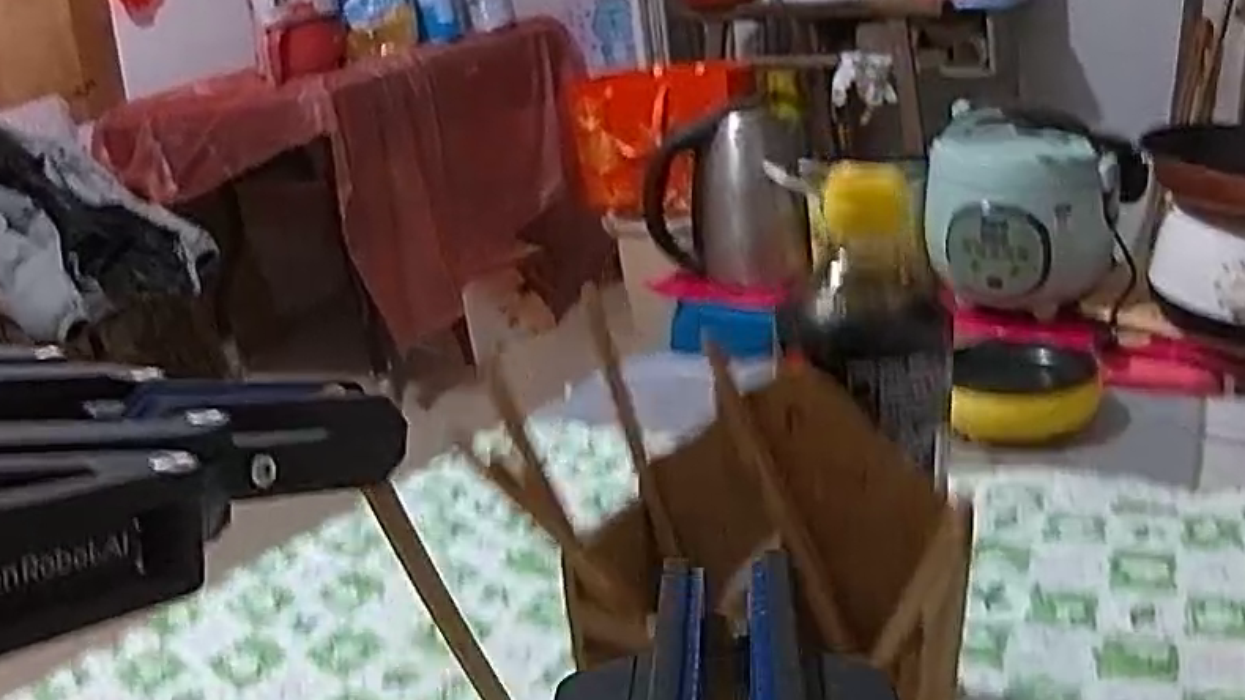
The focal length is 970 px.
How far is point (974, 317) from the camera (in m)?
1.047
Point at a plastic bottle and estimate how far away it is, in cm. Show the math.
Position in the image: (870, 323)
Endpoints: (782, 320), (951, 320)
Apparent size = 951 - 782 = 169 px
Real size: about 6.7 cm
Distance from the camera = focal length * real size / apparent size = 970 * 6.7 / 169 = 38.5 cm
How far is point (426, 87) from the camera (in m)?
1.876
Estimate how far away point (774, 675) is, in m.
0.095
